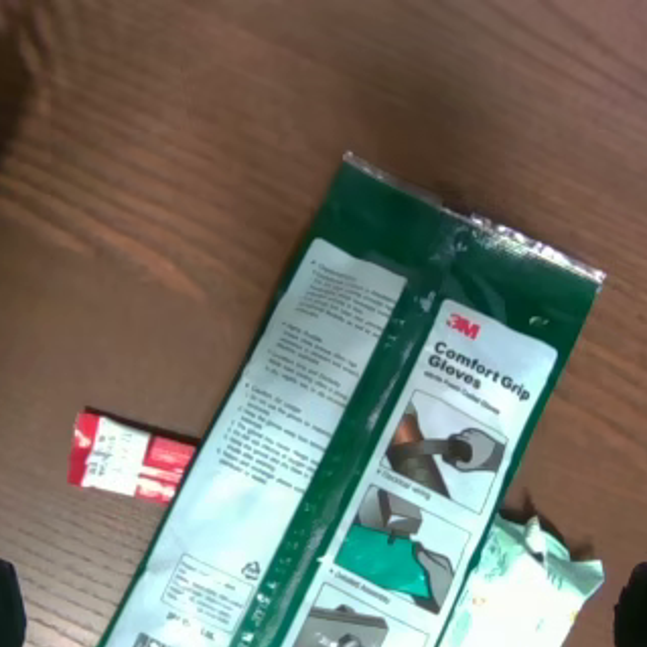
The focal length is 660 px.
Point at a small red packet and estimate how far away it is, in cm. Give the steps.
Position in the image: (132, 459)
Opposite edges: (121, 492), (138, 426)
Apparent size = sqrt((138 - 121)**2 + (492 - 426)**2) = 68 px
Physical size ~ 3.2 cm
Distance from the camera = focal length * physical size / apparent size = 660 * 3.2 / 68 = 31.1 cm
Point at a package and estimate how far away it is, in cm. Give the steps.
Position in the image: (276, 629)
Opposite edges: (208, 438), (469, 569)
Apparent size = sqrt((469 - 208)**2 + (569 - 438)**2) = 292 px
Physical size ~ 12.9 cm
Distance from the camera = focal length * physical size / apparent size = 660 * 12.9 / 292 = 29.2 cm
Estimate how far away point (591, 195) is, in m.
0.357
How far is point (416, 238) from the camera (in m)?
0.319
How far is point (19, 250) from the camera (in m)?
0.317
